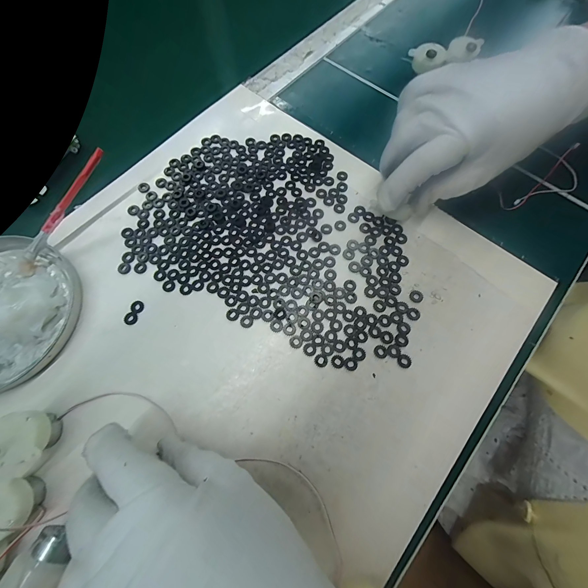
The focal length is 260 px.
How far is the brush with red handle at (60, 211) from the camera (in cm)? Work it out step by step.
Opposite edges: (97, 148), (21, 275)
Real size: about 12.5 cm
Size in the image = sqrt((97 - 21)^2 + (275 - 148)^2) = 148 px
Depth = focal length * real size / size in the image = 260 * 12.5 / 148 = 22.0 cm
